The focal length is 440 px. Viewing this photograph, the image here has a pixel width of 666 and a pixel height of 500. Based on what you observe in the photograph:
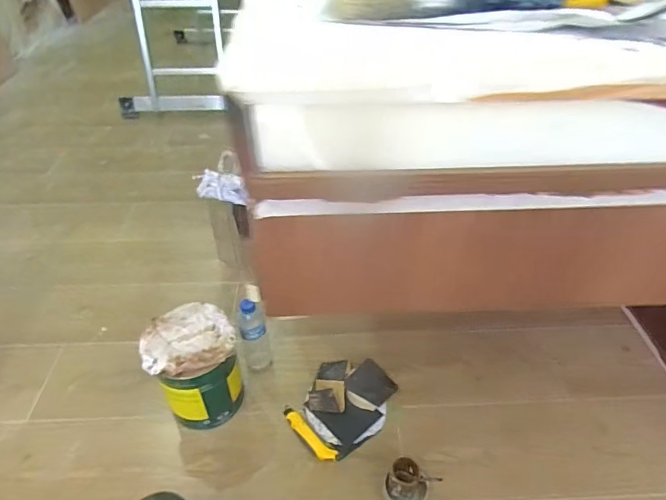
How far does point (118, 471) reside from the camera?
2.837 ft

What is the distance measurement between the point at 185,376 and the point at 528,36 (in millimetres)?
743

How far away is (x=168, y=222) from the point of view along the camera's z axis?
1477mm

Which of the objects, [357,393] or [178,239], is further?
[178,239]

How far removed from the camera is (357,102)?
0.29 metres

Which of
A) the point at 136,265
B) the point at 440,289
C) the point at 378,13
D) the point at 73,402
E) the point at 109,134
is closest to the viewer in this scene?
the point at 378,13

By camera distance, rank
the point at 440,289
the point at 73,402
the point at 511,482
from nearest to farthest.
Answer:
1. the point at 440,289
2. the point at 511,482
3. the point at 73,402

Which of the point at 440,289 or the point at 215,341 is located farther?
the point at 215,341

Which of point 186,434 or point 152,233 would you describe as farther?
point 152,233

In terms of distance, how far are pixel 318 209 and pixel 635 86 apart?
0.760 feet

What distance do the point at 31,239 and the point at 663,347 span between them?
1787 millimetres

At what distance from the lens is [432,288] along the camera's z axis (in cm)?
41.3

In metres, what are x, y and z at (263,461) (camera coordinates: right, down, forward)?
(-0.139, 0.423, 0.886)

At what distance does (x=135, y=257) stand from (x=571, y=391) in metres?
1.26

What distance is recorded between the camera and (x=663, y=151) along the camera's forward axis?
0.33 meters

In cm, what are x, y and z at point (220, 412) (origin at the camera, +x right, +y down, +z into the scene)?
(-23.9, 34.4, 93.8)

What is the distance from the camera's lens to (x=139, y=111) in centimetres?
211.9

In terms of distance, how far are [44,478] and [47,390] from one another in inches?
7.85

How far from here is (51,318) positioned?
3.905 ft

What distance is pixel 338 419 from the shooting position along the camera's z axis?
0.96 m

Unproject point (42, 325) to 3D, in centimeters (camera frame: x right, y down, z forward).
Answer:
(-77.2, 20.1, 117.8)

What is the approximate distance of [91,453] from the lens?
2.991ft

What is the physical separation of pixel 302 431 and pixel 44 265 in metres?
0.94
